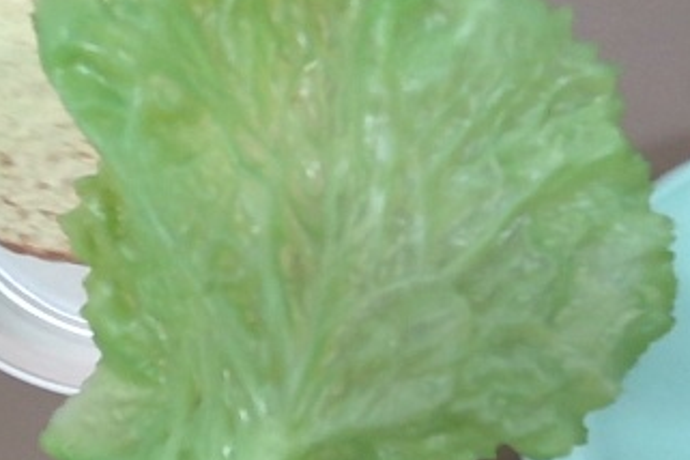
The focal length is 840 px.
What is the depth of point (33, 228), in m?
0.32
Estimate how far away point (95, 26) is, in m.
0.13
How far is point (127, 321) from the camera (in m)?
0.14
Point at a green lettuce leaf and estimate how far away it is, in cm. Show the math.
Pixel: (370, 239)
Edge pixels: (70, 233), (668, 223)
Size in the image = sqrt((668 - 70)^2 + (233 - 223)^2) = 598 px
Real size ≈ 9.9 cm
Distance from the camera = focal length * real size / size in the image = 840 * 9.9 / 598 = 13.9 cm
